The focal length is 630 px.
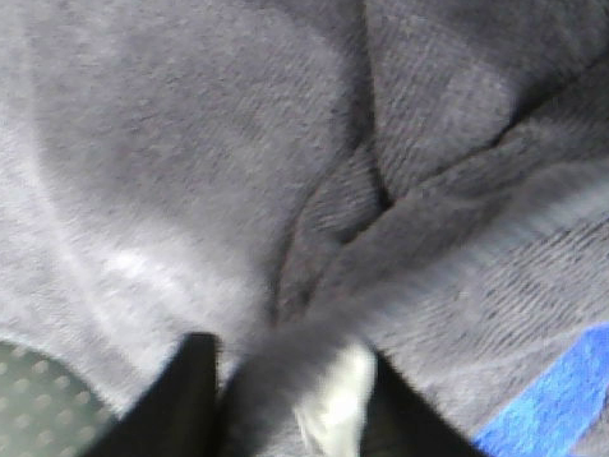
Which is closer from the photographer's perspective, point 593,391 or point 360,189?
point 360,189

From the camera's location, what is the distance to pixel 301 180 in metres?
0.14

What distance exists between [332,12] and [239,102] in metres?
0.03

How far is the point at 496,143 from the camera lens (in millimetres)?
121

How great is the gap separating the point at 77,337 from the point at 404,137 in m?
0.12

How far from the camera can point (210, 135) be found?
142mm

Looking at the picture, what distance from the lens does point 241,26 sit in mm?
136

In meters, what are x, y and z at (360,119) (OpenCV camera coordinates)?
(0.012, -0.023, 0.134)

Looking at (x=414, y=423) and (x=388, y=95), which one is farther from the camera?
(x=388, y=95)

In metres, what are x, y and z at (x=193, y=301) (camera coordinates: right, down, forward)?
(-0.029, 0.019, 0.161)

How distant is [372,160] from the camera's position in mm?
129

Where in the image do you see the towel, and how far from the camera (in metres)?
[121, 125], 0.147 metres

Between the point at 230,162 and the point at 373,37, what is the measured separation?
0.04 m

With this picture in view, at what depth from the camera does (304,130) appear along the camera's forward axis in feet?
0.45

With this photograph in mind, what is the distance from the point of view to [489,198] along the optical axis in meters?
0.12

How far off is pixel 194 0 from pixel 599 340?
0.13 m

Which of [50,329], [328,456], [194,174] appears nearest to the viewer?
[328,456]

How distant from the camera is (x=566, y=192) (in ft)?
0.37
